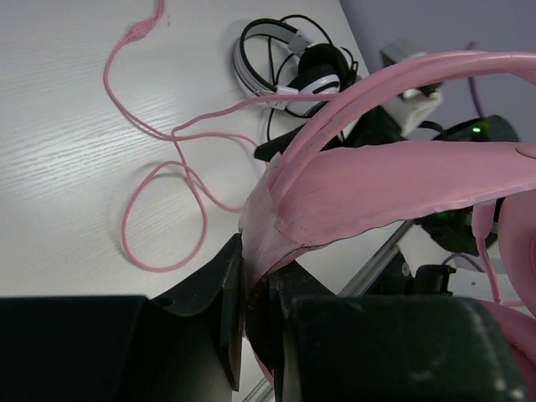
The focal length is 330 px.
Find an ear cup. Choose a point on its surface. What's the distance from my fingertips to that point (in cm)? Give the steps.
Where the fingertips would meet: pixel (257, 241), depth ~ 14.9 cm
Ear cup: pixel (322, 54), depth ~ 53.7 cm
Forward = object depth - fingertip depth = 53.7 - 14.9 = 38.8 cm
Right of the fingertips ~ 9.2 cm
Down from the fingertips ~ -26.6 cm
Total distance = sqrt(forward**2 + right**2 + down**2) = sqrt(38.8**2 + 9.2**2 + (-26.6)**2) = 47.9 cm
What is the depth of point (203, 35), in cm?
49.2
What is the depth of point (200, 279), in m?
0.092
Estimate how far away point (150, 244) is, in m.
0.397
